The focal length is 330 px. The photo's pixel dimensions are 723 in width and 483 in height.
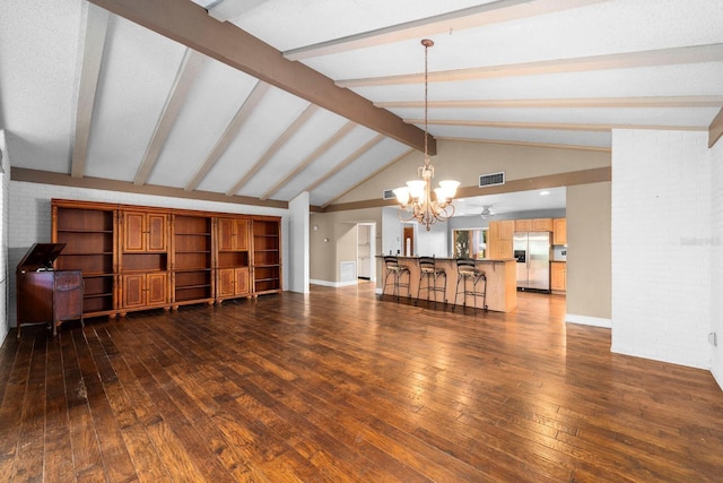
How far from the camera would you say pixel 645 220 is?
385 cm

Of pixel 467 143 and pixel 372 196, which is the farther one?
pixel 372 196

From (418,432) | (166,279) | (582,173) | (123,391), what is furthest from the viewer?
(166,279)

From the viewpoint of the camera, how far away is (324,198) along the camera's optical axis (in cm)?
953

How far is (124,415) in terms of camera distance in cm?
253

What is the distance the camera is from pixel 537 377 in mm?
3244

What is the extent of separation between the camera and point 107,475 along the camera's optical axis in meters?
1.88

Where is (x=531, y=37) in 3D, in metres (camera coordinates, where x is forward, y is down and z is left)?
(2.58, -1.61, -1.34)

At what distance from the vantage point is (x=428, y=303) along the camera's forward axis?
23.0 ft

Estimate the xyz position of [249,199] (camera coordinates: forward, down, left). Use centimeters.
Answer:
(827, -106, 286)

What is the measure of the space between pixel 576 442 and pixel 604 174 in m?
4.54

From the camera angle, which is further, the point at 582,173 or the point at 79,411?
the point at 582,173

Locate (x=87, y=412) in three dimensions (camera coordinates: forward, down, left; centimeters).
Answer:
(258, 135, 217)

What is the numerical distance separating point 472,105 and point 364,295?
16.8ft

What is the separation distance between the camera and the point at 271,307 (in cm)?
678

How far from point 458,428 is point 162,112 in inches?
200

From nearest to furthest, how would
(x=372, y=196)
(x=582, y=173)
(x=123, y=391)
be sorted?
1. (x=123, y=391)
2. (x=582, y=173)
3. (x=372, y=196)

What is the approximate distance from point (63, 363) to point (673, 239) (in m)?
6.97

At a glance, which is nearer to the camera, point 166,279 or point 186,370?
point 186,370

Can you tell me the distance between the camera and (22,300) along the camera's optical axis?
474 centimetres

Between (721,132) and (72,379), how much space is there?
6582mm

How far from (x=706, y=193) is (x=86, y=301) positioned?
925 cm

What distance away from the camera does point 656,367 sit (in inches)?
140
